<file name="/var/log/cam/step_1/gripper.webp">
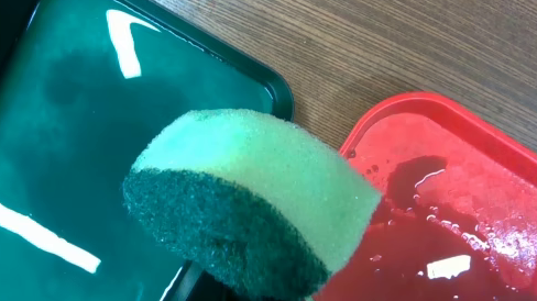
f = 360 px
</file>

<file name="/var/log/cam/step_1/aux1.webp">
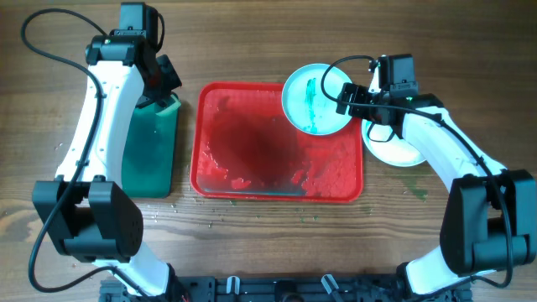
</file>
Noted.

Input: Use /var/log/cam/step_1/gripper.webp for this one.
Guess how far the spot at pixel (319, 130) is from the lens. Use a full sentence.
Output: The z-distance from the camera to the spot at pixel (319, 130) is 25.2 cm.
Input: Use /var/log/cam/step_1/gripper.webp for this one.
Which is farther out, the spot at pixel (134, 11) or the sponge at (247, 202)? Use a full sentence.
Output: Of the spot at pixel (134, 11) and the sponge at (247, 202), the one with the larger depth is the spot at pixel (134, 11).
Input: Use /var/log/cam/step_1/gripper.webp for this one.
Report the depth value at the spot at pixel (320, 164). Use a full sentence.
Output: Looking through the camera, the spot at pixel (320, 164) is about 7.1 cm away.
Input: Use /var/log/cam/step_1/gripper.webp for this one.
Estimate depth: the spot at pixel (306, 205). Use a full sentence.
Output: The distance from the camera to the spot at pixel (306, 205) is 6.5 cm.
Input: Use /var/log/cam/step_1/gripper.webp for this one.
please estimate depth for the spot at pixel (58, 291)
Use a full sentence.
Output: Measured from the camera, the spot at pixel (58, 291) is 25.3 cm away.
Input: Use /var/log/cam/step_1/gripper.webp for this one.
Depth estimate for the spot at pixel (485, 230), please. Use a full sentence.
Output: The camera is separated from the spot at pixel (485, 230) by 27.2 cm.
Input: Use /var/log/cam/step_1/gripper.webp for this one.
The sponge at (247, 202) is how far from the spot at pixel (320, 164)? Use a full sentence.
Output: The distance separating the spot at pixel (320, 164) and the sponge at (247, 202) is roughly 1.7 cm.
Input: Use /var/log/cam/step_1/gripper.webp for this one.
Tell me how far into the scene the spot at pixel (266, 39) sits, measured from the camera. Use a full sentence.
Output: The distance from the camera to the spot at pixel (266, 39) is 23.9 cm.
